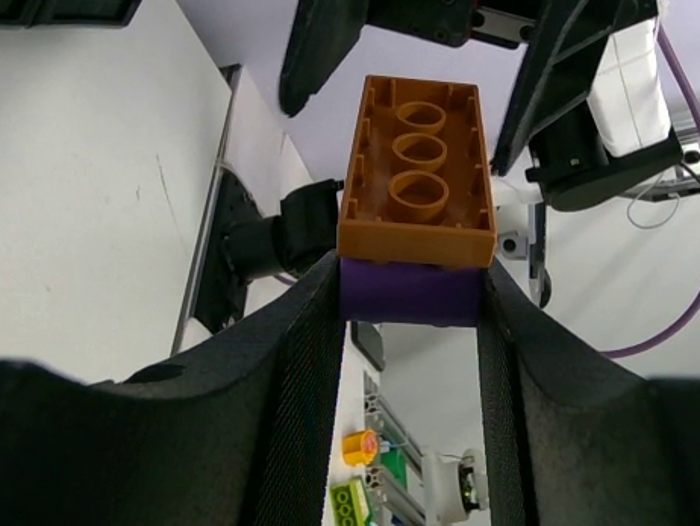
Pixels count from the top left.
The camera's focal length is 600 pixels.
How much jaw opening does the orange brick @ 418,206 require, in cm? About 3.3 cm
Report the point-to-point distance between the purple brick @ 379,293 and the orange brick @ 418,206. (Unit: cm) About 2.0 cm
